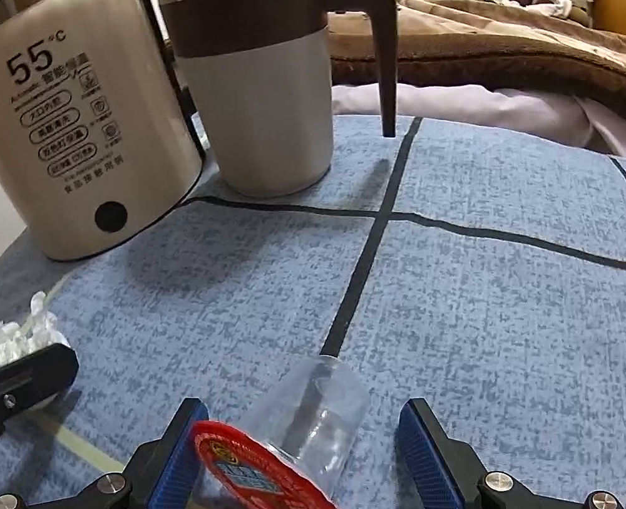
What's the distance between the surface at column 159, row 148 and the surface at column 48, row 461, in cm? 18.1 centimeters
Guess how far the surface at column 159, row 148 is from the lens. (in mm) 217 millimeters
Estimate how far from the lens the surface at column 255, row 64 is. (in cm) 16.5 centimeters
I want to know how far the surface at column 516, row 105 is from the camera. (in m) 0.371 meters
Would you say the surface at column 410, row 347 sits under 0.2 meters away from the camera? yes
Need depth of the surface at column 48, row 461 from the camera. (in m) 0.112 meters
